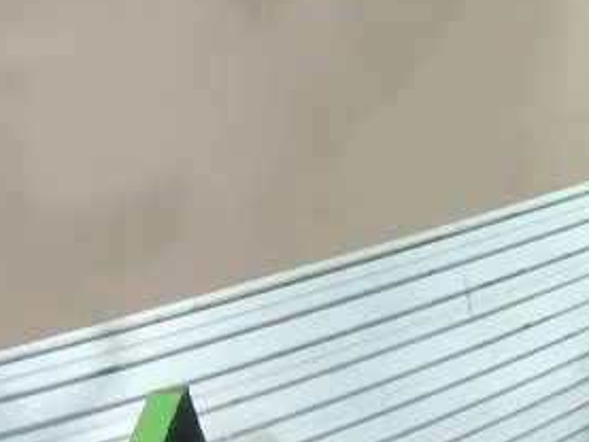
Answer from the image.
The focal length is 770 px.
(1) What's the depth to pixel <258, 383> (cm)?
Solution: The depth is 67 cm.
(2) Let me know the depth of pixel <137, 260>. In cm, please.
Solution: The depth is 48 cm.
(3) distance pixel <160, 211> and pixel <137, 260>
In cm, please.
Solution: It comes to 3 cm.
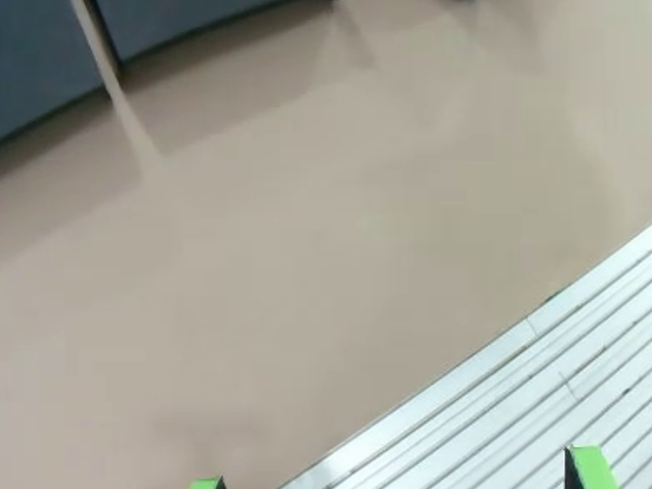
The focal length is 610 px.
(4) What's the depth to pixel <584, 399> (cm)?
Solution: The depth is 64 cm.
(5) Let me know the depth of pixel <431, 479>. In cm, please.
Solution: The depth is 60 cm.
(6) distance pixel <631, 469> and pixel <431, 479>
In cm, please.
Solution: It comes to 26 cm.
